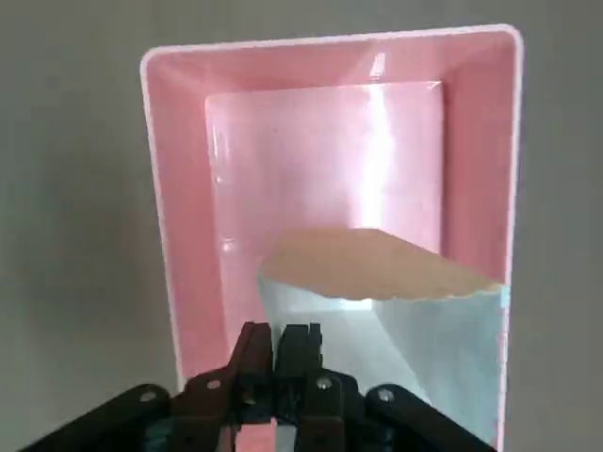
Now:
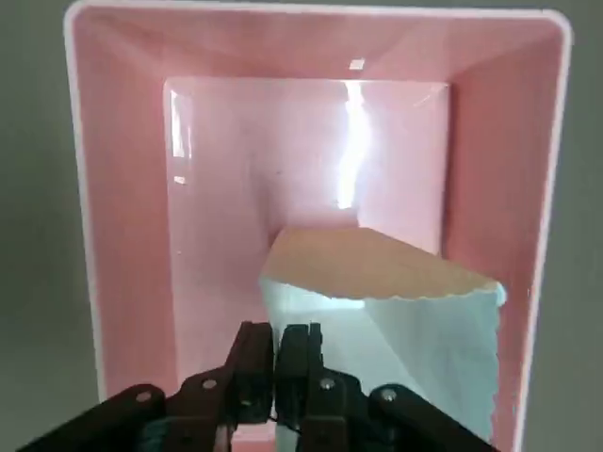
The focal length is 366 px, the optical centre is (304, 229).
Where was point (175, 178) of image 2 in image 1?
[218, 178]
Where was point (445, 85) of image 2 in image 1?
[437, 82]
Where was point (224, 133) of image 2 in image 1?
[255, 138]
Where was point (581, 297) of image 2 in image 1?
[575, 259]
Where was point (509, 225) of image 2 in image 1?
[492, 196]
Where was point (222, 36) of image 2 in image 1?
[252, 64]
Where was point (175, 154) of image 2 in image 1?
[216, 158]
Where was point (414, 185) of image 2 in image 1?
[416, 170]
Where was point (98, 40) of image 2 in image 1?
[161, 77]
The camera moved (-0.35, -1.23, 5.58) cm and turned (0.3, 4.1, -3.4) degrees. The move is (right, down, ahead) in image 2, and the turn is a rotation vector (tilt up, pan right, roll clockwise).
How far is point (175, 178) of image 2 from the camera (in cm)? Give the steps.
Same point in image 1: (218, 178)
Lens distortion: small
Without the rotation = (218, 178) rotated by (-0.3, -4.1, 3.4) degrees = (193, 173)
Disparity in x = 193 - 175 = 18 px
Pixels from centre = 193 - 304 = -111 px
Depth = (focal length * move right - pixels from centre * move ahead) / disparity = (366 * (-0.35) - (-111) * 5.58) / 18 = (-128.1 - (-619.38)) / 18 = 491.28 / 18 = 27.3 cm
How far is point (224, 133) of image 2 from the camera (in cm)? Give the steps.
Same point in image 1: (255, 138)
Lens distortion: small
Without the rotation = (255, 138) rotated by (-0.3, -4.1, 3.4) degrees = (234, 135)
Disparity in x = 234 - 224 = 10 px
Pixels from centre = 234 - 304 = -70 px
Depth = (focal length * move right - pixels from centre * move ahead) / disparity = (366 * (-0.35) - (-70) * 5.58) / 10 = (-128.1 - (-390.6)) / 10 = 262.5 / 10 = 26.2 cm
